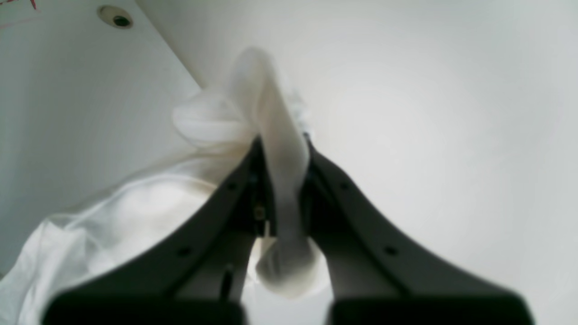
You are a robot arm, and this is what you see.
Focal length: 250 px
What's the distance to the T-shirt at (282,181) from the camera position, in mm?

99

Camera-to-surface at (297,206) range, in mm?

99

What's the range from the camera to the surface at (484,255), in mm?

464

